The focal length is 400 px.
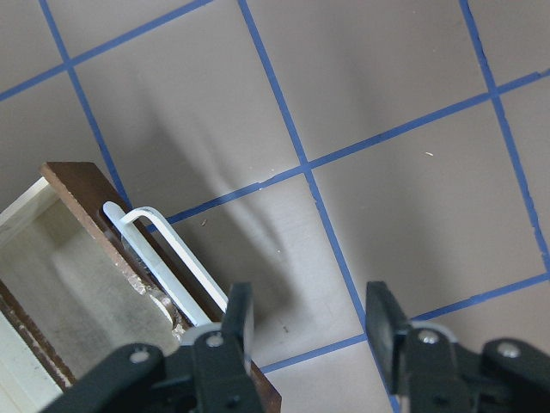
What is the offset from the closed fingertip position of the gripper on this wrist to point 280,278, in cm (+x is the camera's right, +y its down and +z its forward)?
(-1.3, 5.7, 36.3)

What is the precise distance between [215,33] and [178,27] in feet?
0.151

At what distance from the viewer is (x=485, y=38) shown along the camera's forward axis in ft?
1.519

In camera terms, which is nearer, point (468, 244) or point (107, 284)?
point (107, 284)

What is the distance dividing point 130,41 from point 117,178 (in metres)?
0.171

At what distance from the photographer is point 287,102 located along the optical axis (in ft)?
1.609

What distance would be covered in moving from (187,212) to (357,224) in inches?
8.57

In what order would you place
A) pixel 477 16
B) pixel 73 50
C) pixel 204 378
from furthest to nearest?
pixel 73 50 > pixel 477 16 > pixel 204 378

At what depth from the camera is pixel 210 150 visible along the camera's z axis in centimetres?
50.6

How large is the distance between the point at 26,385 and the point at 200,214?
0.855 feet

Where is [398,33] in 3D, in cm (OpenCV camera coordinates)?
(13.6, -19.9, 46.9)

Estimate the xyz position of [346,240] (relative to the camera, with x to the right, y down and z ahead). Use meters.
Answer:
(0.082, 0.045, 0.509)

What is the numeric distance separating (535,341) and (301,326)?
0.298m

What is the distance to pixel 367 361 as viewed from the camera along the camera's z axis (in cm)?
53.0

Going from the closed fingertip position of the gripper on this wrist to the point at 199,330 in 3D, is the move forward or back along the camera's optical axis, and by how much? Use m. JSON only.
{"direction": "back", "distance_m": 0.043}

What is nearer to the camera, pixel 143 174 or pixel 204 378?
pixel 204 378

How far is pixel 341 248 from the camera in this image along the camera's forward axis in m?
0.511

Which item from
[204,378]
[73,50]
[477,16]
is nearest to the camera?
[204,378]

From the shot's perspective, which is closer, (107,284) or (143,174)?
(107,284)

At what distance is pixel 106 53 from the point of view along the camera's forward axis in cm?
49.9

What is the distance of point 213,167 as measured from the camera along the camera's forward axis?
50.9 centimetres

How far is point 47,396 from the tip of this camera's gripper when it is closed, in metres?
0.283

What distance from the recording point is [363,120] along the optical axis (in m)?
0.487

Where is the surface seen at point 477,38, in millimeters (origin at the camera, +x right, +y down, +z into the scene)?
(226, -192, 463)

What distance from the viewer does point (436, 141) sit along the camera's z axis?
0.483 meters

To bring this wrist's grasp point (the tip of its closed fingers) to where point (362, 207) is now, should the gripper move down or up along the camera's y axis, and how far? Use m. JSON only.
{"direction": "up", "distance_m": 0.035}

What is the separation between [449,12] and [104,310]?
0.528 meters
